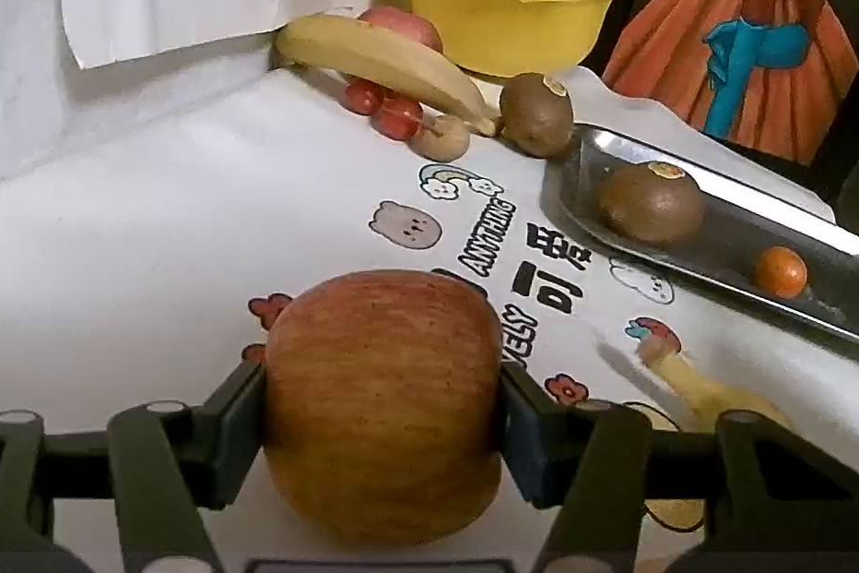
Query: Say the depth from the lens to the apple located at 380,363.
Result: 12.4 centimetres
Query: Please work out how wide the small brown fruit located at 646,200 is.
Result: 4.4 centimetres
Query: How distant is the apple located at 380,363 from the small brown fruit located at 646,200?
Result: 26.3 centimetres
